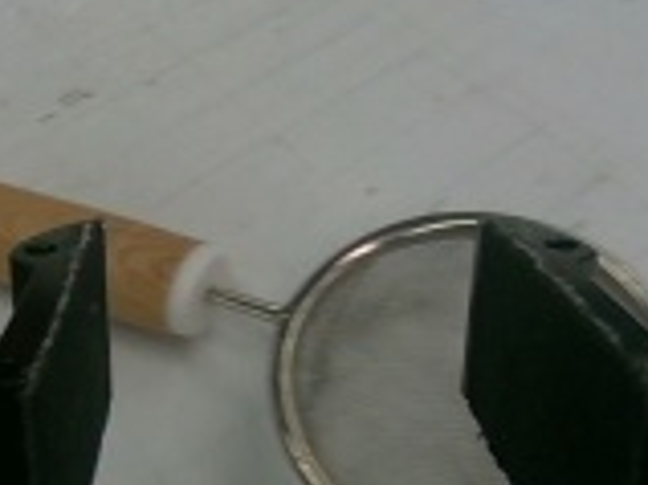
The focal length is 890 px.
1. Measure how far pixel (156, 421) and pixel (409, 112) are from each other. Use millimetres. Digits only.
98
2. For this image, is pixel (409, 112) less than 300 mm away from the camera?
yes
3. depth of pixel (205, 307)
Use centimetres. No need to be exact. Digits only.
18
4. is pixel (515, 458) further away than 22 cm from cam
no
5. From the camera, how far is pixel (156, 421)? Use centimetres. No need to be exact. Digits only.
16
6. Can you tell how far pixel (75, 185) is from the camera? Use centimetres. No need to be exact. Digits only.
20
